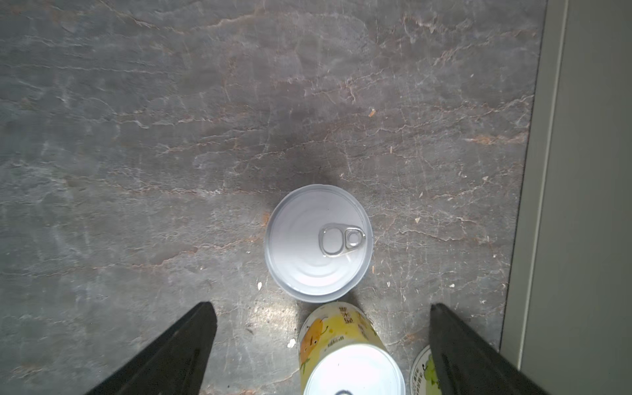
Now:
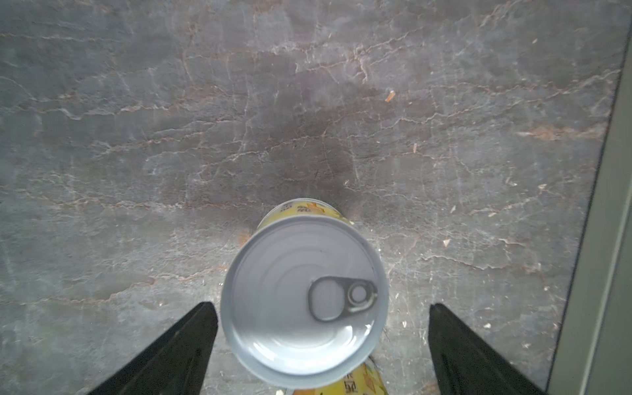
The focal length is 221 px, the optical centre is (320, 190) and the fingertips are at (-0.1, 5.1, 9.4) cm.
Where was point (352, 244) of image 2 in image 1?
[348, 204]
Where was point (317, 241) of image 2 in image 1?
[325, 202]
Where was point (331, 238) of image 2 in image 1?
[334, 200]
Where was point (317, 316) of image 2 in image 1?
[325, 250]
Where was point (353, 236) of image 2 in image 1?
[349, 200]
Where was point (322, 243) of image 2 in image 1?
[328, 203]
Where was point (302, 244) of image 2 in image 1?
[316, 204]
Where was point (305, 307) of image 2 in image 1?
[317, 244]
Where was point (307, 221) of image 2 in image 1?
[318, 189]
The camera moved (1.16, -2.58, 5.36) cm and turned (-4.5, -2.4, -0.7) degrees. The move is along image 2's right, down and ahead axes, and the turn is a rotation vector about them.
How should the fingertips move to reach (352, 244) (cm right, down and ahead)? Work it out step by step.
In image 1: (348, 204)
Lens distortion: small
Corrected for the turn = (348, 204) rotated by (4.5, 2.4, 0.7) degrees = (357, 187)
Parallax in y = 187 - 244 = -57 px
Pixels from centre = 187 - 190 = -3 px
Depth = (focal length * move down - pixels from centre * move ahead) / parallax = (221 * (-2.58) - (-3) * 5.36) / (-57) = (-570.18 - (-16.08)) / (-57) = -554.1 / (-57) = 9.7 cm
Right of the camera ≈ 1.4 cm
Down from the camera ≈ 2.2 cm
From the fingertips = (right, down, depth) - fingertips = (1.4, 2.2, 9.7) - (-0.1, 5.1, 9.4) = (1.5, -2.9, 0.3) cm
Between the fingers? no
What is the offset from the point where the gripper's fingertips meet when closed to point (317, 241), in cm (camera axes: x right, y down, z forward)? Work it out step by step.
In image 1: (325, 202)
Lens distortion: small
Corrected for the turn = (325, 202) rotated by (4.5, 2.4, 0.7) degrees = (334, 185)
Parallax in y = 185 - 241 = -56 px
Pixels from centre = 185 - 190 = -5 px
Depth = (focal length * move down - pixels from centre * move ahead) / parallax = (221 * (-2.58) - (-5) * 5.36) / (-56) = (-570.18 - (-26.8)) / (-56) = -543.38 / (-56) = 9.7 cm
Right of the camera = (x - centre x) * depth / focal length = (317 - 320) * 9.7 / 221 = -0.1 cm
Down from the camera = (y - centre y) * depth / focal length = (241 - 190) * 9.7 / 221 = 2.2 cm
From the fingertips = (right, down, depth) - fingertips = (-0.1, 2.2, 9.7) - (-0.1, 5.1, 9.4) = (0.0, -2.9, 0.3) cm
Between the fingers? no
